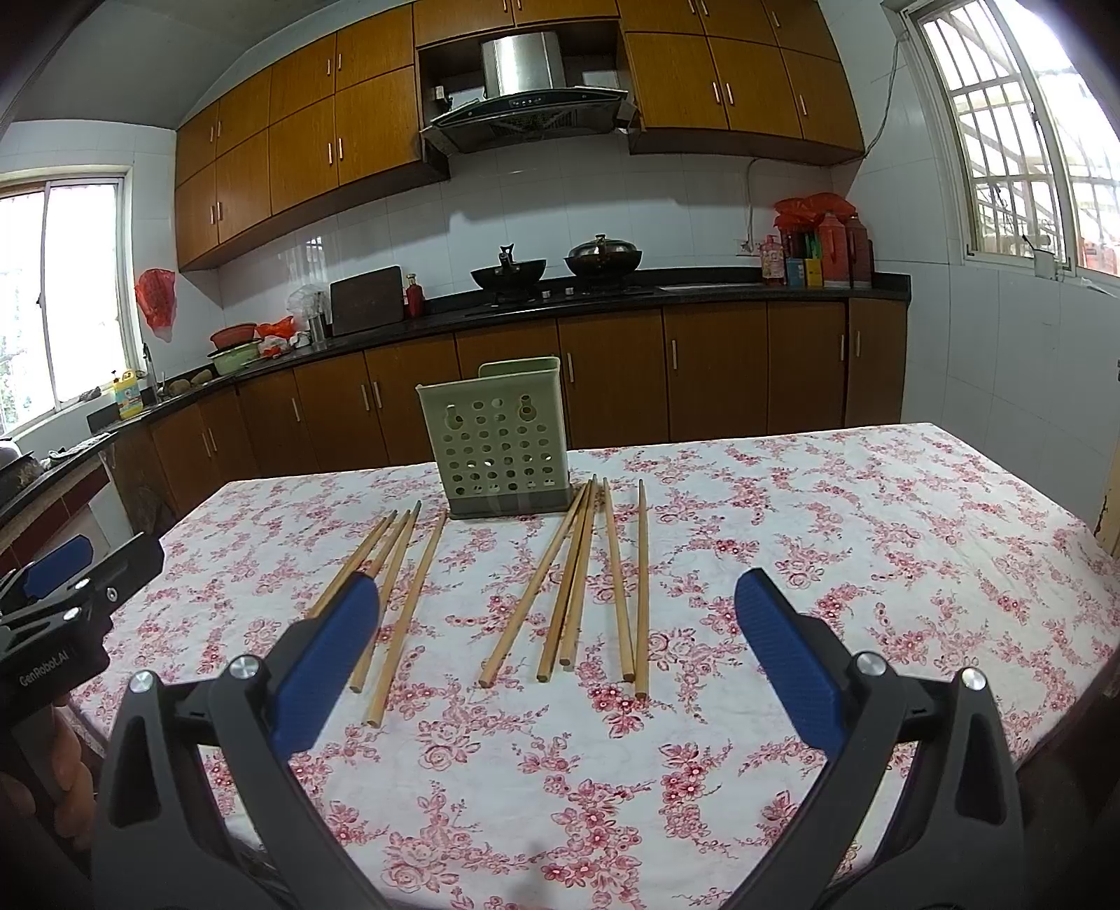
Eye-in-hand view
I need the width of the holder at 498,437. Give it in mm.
130 millimetres
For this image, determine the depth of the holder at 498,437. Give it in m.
0.398 metres
